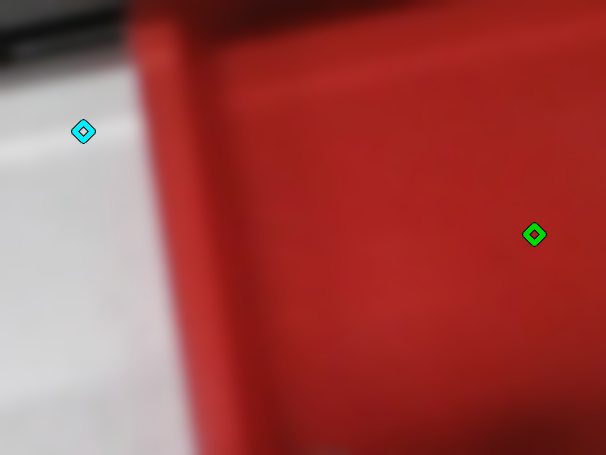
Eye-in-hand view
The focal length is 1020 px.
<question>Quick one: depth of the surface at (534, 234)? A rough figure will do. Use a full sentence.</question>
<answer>From where the picture was taken, the surface at (534, 234) is about 30 centimetres away.</answer>
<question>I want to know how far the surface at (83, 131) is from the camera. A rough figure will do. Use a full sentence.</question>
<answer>The camera depth at the surface at (83, 131) is 31 centimetres.</answer>
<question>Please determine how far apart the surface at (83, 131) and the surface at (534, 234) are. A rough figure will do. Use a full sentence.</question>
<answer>The vector from the surface at (83, 131) to the surface at (534, 234) has a length of 14 centimetres.</answer>
